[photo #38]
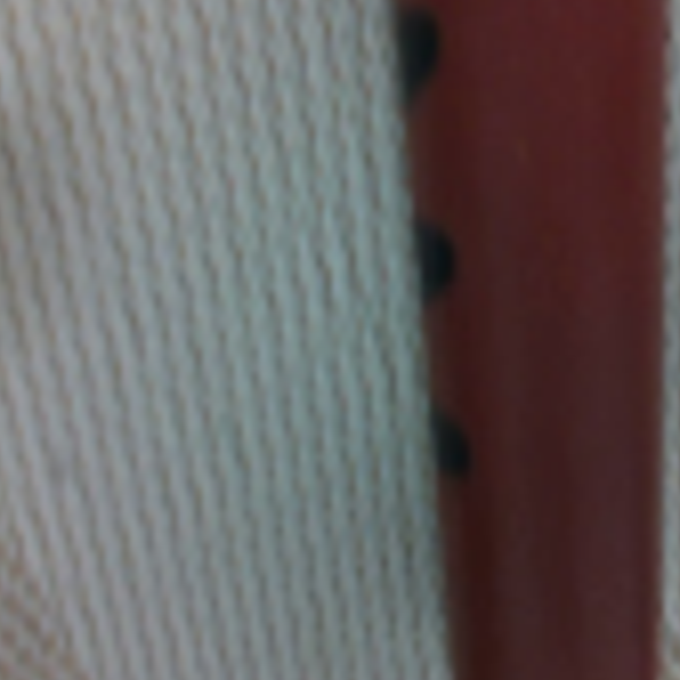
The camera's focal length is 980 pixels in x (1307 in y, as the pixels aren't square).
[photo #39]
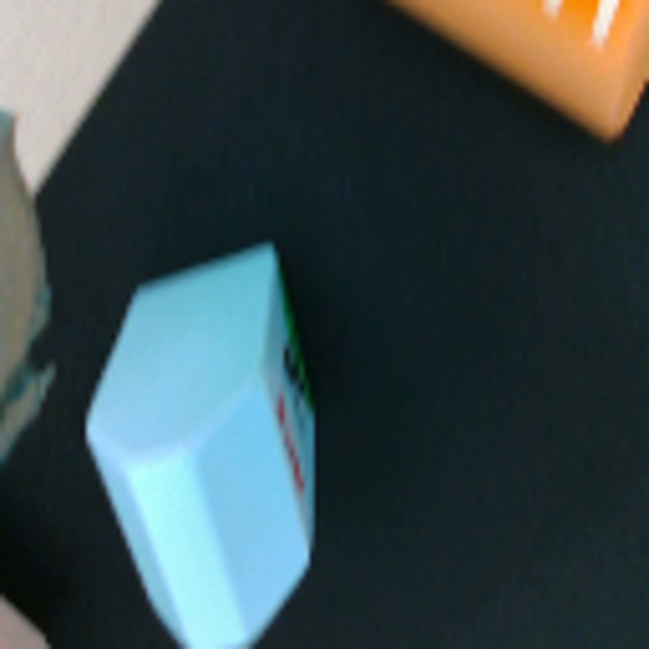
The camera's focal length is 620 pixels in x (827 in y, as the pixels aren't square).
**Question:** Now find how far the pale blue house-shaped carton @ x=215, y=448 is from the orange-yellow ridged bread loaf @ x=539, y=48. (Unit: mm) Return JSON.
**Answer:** {"result_mm": 108}

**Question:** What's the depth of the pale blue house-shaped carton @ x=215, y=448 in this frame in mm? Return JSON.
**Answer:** {"result_mm": 142}

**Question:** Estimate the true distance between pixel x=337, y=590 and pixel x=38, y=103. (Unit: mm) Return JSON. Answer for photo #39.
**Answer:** {"result_mm": 164}

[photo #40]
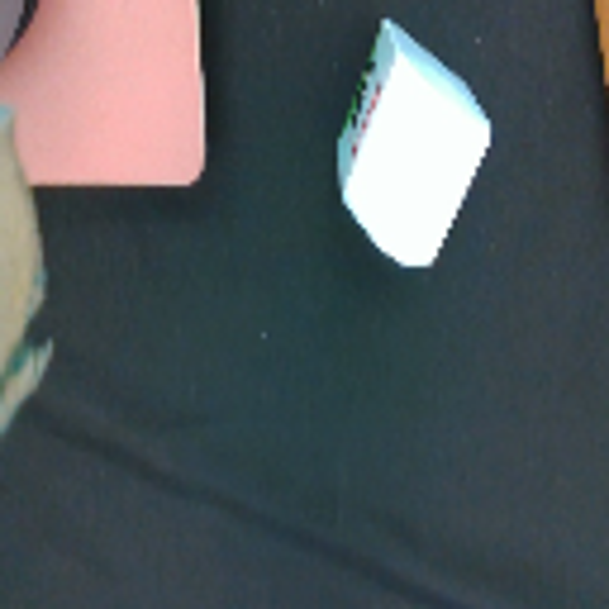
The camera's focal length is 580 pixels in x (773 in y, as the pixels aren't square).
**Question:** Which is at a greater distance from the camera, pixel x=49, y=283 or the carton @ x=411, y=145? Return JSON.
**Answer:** {"result": "pixel x=49, y=283"}

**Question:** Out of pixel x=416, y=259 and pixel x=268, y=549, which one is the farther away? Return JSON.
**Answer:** {"result": "pixel x=268, y=549"}

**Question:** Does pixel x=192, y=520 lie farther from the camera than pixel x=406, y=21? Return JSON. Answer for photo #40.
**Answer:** {"result": true}

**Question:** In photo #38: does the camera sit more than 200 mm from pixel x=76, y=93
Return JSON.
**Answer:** {"result": false}

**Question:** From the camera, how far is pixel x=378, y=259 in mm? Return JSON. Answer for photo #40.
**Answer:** {"result_mm": 313}

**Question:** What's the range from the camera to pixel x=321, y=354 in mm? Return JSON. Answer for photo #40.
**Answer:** {"result_mm": 330}

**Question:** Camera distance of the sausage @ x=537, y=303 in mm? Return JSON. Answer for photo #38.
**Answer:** {"result_mm": 69}

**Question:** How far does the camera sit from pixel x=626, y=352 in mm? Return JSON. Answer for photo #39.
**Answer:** {"result_mm": 201}

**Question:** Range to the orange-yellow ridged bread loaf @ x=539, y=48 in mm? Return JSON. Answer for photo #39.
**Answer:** {"result_mm": 155}

